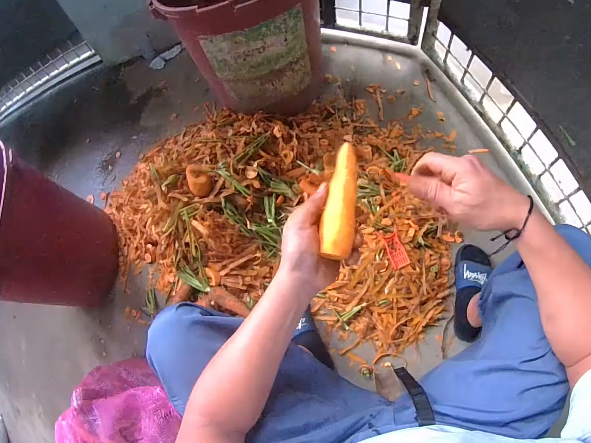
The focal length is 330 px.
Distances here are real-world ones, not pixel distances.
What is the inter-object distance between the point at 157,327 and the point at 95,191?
946mm

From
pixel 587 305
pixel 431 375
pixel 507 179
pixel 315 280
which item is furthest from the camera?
pixel 507 179

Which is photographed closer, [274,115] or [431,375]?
[431,375]

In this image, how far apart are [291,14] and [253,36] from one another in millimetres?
104

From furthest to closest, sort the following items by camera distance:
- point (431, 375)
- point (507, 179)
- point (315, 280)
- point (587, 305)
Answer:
1. point (507, 179)
2. point (431, 375)
3. point (315, 280)
4. point (587, 305)

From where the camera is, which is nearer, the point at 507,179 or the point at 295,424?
the point at 295,424

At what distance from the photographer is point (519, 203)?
0.28 metres

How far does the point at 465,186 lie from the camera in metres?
0.29

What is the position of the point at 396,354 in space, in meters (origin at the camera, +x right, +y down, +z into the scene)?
(0.252, 0.358, 0.781)

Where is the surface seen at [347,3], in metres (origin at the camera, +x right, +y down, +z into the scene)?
(0.146, -0.765, 0.945)

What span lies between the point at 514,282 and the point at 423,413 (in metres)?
0.23

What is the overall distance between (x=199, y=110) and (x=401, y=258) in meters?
0.87

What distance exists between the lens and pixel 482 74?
3.199 ft

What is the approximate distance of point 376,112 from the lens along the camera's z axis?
97.4 centimetres

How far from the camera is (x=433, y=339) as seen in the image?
0.77 metres

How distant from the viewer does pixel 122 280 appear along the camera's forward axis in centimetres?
97.0

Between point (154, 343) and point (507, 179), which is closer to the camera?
point (154, 343)

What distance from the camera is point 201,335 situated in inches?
16.80

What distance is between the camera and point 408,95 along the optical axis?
3.199 feet

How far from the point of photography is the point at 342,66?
41.63 inches

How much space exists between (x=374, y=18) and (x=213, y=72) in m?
0.59

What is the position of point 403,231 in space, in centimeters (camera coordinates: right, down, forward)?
(27.7, 2.7, 80.9)

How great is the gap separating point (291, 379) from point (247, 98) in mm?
736
